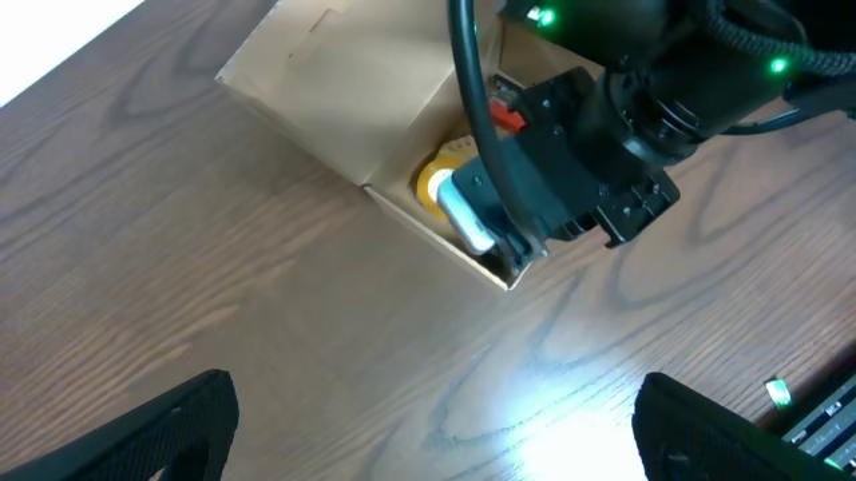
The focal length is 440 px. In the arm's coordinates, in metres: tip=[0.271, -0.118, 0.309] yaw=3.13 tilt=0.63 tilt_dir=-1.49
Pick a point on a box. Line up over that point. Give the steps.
Box: pixel (340, 68)
Spot straight below the gripper: (451, 335)
Offset right in the picture ≈ -0.090 m
Offset up in the picture ≈ 0.216 m
Picture right, in the arm's axes = (cos(yaw), sin(yaw)) = (cos(3.13), sin(3.13)) = (-1.000, 0.012)
Picture up, in the arm's axes = (-sin(yaw), cos(yaw)) = (-0.012, -1.000)
Move = offset right * picture right + offset up * picture up = -0.090 * (-1.000, 0.012) + 0.216 * (-0.012, -1.000) = (0.087, -0.217) m
Goal = tip + move = (0.271, -0.118) + (0.087, -0.217) = (0.358, -0.335) m
Distance to move = sqrt(0.087^2 + (-0.217)^2) = 0.234 m
Lined up already (within 0.02 m)? 0.234 >= 0.02, so no
